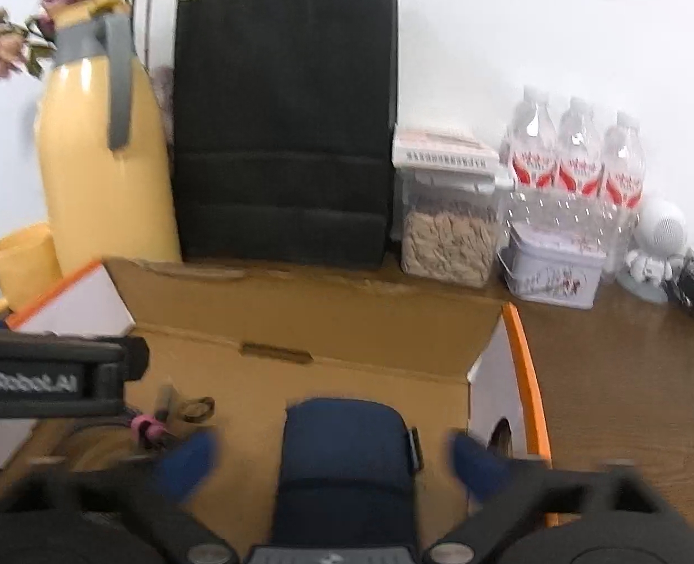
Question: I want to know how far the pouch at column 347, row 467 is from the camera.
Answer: 7.2 in

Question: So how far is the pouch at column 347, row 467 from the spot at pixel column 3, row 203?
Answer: 36.6 in

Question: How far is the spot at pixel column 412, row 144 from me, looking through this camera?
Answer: 14.2 in

